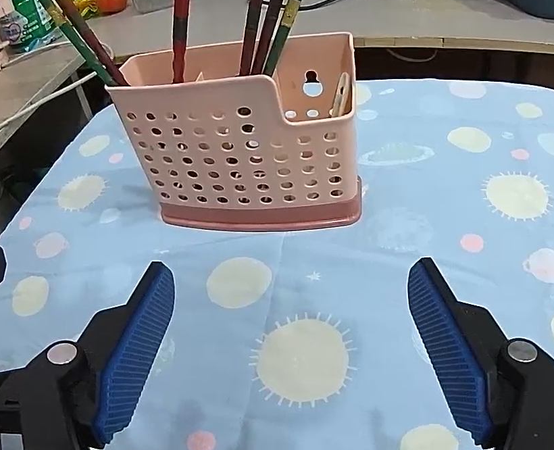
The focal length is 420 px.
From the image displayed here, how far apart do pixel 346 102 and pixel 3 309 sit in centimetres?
36.5

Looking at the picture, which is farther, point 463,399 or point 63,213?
point 63,213

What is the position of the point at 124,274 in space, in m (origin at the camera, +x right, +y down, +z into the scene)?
(-0.133, 0.046, 0.350)

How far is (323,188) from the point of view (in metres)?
0.329

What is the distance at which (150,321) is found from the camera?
0.328 ft

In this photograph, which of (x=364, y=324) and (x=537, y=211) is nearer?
(x=364, y=324)

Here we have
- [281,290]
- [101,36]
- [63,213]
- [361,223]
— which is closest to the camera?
[281,290]

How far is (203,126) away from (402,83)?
0.313 meters

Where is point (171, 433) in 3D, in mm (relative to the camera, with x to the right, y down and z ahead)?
(-70, 141, 250)

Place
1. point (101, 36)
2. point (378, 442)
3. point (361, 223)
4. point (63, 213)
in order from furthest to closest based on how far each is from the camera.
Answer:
point (101, 36) → point (63, 213) → point (361, 223) → point (378, 442)

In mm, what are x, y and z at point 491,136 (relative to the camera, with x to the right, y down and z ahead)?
(230, -89, 400)

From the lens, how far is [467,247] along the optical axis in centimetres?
31.1

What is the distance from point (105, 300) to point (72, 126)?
49.8 cm

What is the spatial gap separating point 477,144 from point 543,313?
20.4cm

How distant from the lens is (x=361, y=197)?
14.18 inches

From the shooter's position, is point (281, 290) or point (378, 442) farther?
point (281, 290)

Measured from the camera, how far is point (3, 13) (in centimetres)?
55.9

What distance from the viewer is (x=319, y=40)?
0.292 meters

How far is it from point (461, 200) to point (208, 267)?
22.6 cm

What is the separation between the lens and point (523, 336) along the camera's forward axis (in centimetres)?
24.9

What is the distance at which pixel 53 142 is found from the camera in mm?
687

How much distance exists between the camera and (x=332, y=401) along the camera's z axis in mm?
251

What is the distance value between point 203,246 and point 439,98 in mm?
326
